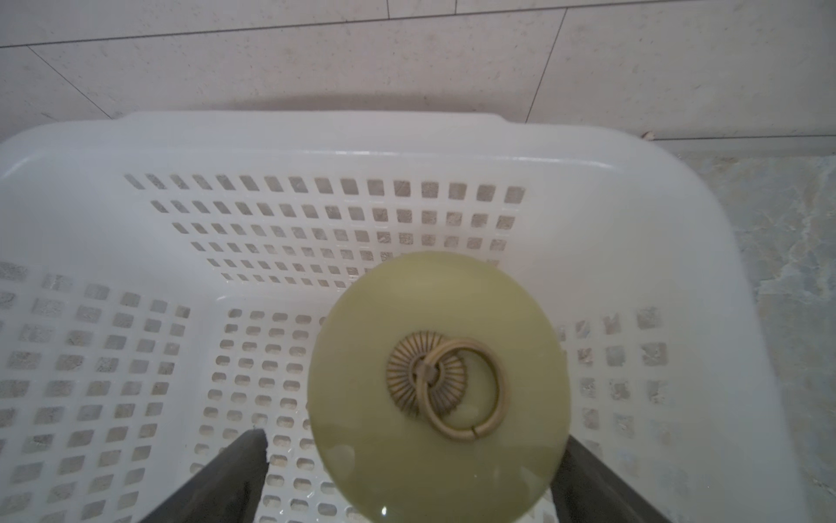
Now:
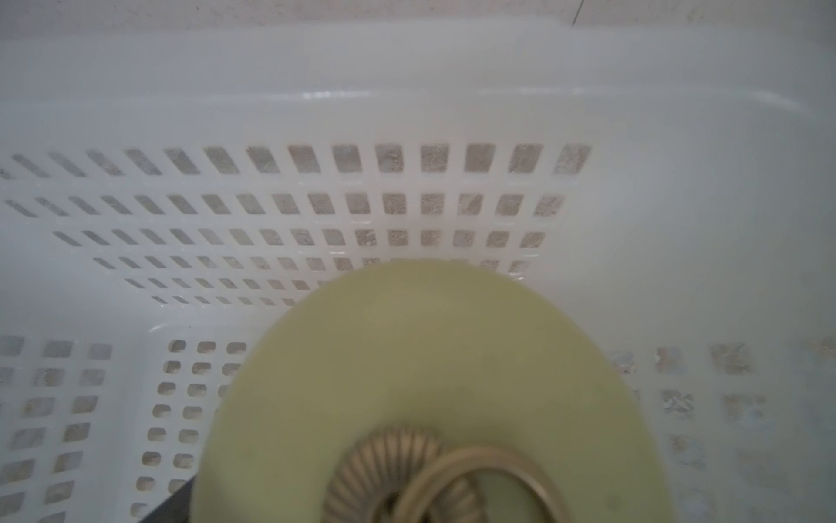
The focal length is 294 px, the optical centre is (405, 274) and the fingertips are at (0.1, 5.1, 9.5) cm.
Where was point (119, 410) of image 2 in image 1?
[192, 356]
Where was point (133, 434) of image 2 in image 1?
[202, 376]
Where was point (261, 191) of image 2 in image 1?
[318, 203]
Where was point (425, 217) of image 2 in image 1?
[424, 225]
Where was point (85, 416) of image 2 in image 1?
[172, 357]
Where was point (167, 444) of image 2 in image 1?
[227, 385]
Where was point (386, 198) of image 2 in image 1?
[399, 212]
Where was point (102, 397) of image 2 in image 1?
[182, 346]
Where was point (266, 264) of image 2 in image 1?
[312, 253]
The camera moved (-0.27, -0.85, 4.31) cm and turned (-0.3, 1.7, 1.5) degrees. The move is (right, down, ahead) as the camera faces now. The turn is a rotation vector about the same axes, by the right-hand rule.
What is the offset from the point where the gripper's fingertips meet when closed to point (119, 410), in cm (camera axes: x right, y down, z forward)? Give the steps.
Match in image 1: (192, 356)
Lens distortion: small
Corrected for the turn = (192, 356) rotated by (0.3, -1.7, -1.5) degrees = (181, 362)
Disparity in x = 181 - 119 = 62 px
Pixels from centre = 181 - 405 = -224 px
Depth = (focal length * move right - pixels from centre * move ahead) / disparity = (294 * (-0.27) - (-224) * 4.31) / 62 = (-79.38 - (-965.44)) / 62 = 886.06 / 62 = 14.3 cm
Right of the camera: about -14.0 cm
Down from the camera: about 6.1 cm
From the fingertips = (right, down, depth) - fingertips = (-14.0, 6.1, 14.3) - (0.1, 5.1, 9.5) = (-14.1, 1.0, 4.8) cm
Between the fingers? no
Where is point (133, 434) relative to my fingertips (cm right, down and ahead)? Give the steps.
Match in image 1: (202, 376)
Lens distortion: small
Corrected for the turn = (202, 376) rotated by (0.3, -1.7, -1.5) degrees = (192, 382)
Disparity in x = 192 - 133 = 59 px
Pixels from centre = 192 - 405 = -213 px
Depth = (focal length * move right - pixels from centre * move ahead) / disparity = (294 * (-0.27) - (-213) * 4.31) / 59 = (-79.38 - (-918.03)) / 59 = 838.65 / 59 = 14.2 cm
Right of the camera: about -13.2 cm
Down from the camera: about 7.2 cm
From the fingertips = (right, down, depth) - fingertips = (-13.2, 7.2, 14.2) - (0.1, 5.1, 9.5) = (-13.3, 2.1, 4.7) cm
Between the fingers? no
